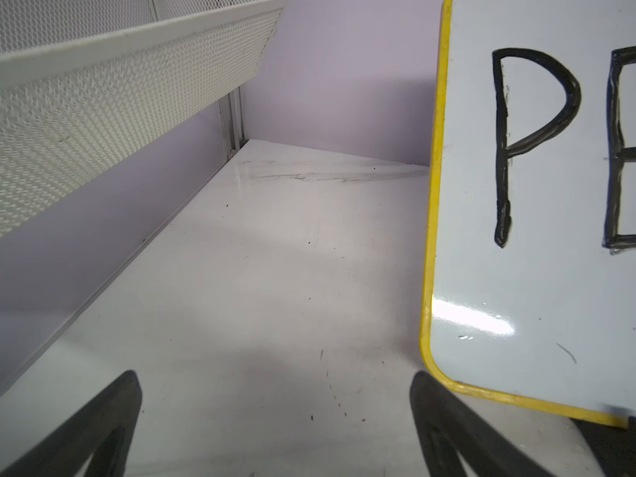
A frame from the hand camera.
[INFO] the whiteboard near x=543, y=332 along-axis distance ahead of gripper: 5.6 centimeters
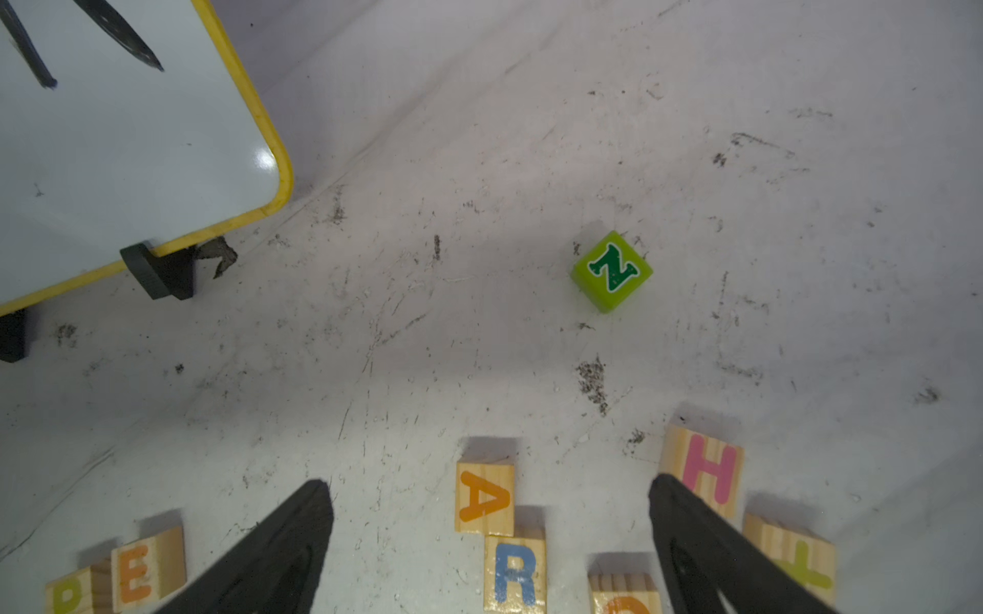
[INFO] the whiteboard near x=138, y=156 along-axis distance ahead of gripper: 13.3 centimeters
